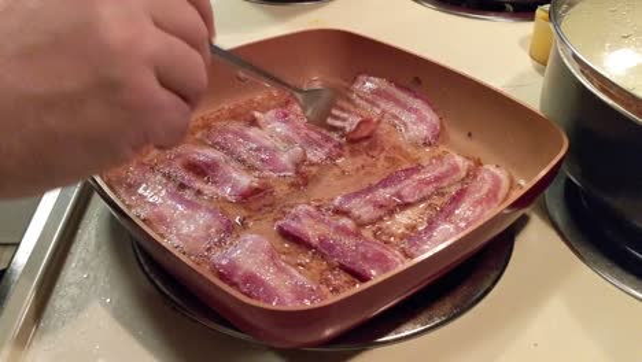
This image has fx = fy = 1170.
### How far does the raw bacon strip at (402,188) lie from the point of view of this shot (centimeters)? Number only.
70.7

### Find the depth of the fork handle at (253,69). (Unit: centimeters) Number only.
69.4

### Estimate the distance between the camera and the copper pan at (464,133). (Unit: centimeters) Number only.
76.0

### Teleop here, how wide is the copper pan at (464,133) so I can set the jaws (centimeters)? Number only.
23.8

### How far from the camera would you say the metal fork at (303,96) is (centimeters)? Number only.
76.3

